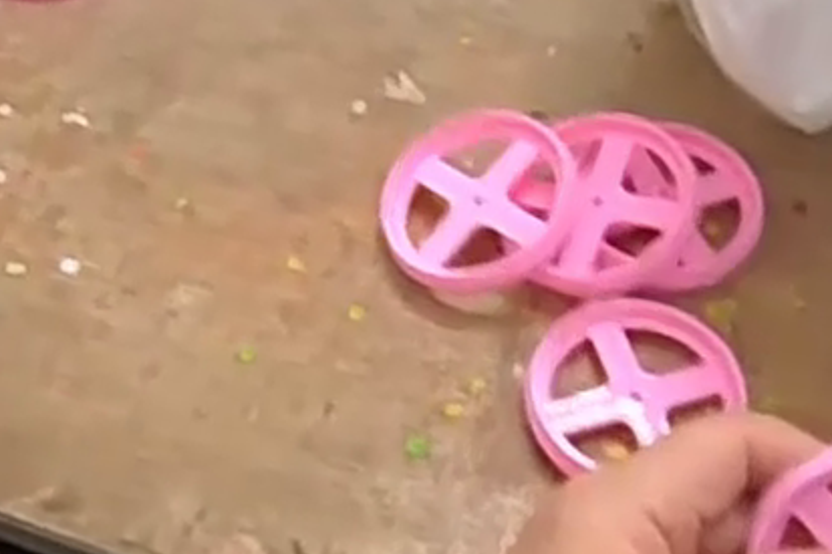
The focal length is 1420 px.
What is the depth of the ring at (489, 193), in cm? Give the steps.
Edge pixels: (377, 204), (574, 204)
True size ≈ 6.3 cm
Apparent size = 574 - 377 = 197 px
Distance = focal length * true size / apparent size = 1420 * 6.3 / 197 = 45.4 cm
